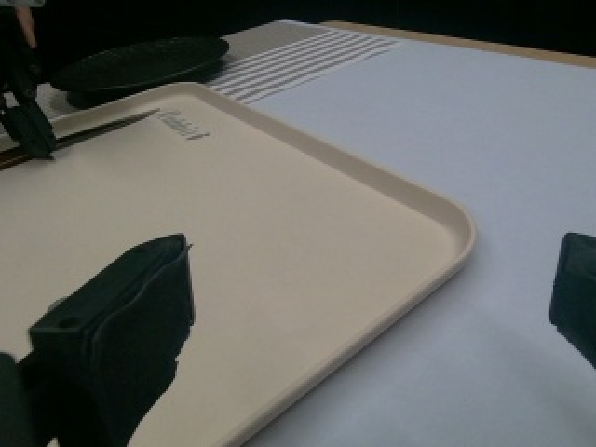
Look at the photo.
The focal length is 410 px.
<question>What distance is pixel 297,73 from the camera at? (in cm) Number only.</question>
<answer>45.3</answer>
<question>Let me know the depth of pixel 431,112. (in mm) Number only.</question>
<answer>330</answer>
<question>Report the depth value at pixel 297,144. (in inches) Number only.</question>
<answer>11.8</answer>
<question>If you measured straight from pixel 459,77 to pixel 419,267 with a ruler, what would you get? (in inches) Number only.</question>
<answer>11.0</answer>
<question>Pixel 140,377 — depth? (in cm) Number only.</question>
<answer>7.1</answer>
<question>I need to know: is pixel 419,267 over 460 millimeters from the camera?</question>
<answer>Nope</answer>
